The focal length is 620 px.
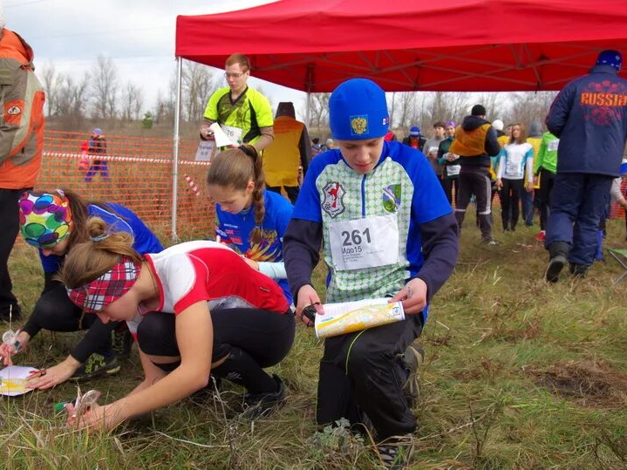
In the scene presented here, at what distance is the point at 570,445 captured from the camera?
6.73 ft

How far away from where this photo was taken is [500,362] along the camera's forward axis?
9.51 ft

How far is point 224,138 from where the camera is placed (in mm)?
4655

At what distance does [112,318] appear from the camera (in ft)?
6.13

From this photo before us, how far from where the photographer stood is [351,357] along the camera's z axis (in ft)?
5.98

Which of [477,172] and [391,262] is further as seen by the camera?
[477,172]

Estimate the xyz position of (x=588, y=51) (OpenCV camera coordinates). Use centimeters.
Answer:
(283, -189, 644)

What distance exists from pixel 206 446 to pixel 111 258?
599 millimetres

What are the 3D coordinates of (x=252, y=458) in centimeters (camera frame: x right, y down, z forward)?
(-18, 65, 180)

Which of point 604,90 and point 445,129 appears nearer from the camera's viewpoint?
point 604,90

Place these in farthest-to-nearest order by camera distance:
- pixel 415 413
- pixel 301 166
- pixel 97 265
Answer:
pixel 301 166, pixel 415 413, pixel 97 265

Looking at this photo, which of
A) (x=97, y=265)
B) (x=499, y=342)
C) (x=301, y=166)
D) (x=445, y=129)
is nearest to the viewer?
(x=97, y=265)

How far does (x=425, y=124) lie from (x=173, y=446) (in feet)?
120

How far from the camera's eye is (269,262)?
8.51 feet

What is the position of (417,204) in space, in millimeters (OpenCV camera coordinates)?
(337, -99, 2021)

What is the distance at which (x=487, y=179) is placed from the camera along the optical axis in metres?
6.98

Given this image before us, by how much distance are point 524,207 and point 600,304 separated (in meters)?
5.45

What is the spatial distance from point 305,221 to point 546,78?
6196 millimetres

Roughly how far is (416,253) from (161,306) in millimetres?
856

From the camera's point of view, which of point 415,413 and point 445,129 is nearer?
point 415,413

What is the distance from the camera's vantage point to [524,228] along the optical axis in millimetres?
8618

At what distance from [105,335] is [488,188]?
5316 millimetres

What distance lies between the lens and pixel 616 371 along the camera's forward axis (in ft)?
9.16
